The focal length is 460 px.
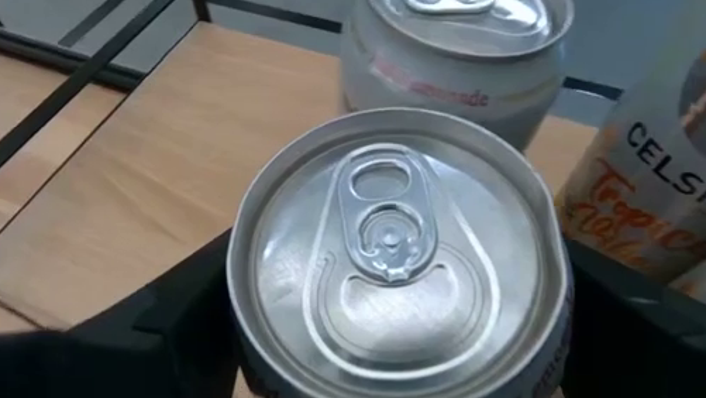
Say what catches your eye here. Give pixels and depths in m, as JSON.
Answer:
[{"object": "silver-topped canned beverage", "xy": [393, 256], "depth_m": 0.079}]

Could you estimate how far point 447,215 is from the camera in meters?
0.084

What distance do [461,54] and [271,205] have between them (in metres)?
0.058

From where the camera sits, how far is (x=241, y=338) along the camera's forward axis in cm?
7.7

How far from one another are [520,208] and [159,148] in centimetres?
20.9

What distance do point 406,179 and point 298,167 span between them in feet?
0.074

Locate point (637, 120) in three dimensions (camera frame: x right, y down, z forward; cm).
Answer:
(7.6, -2.1, 12.1)

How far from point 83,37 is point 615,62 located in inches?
84.13

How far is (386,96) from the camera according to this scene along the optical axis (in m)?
0.120

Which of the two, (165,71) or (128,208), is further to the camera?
(165,71)

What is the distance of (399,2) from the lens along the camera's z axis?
0.120 m

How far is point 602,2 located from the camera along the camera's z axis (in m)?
2.034

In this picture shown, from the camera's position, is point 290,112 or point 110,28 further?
point 110,28

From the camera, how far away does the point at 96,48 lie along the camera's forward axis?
5.744ft

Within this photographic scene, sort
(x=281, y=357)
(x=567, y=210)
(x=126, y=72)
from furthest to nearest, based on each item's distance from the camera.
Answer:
1. (x=126, y=72)
2. (x=567, y=210)
3. (x=281, y=357)

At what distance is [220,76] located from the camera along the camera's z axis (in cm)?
27.4

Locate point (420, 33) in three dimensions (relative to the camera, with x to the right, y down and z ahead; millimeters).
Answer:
(17, -41, 113)

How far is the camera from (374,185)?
88 millimetres
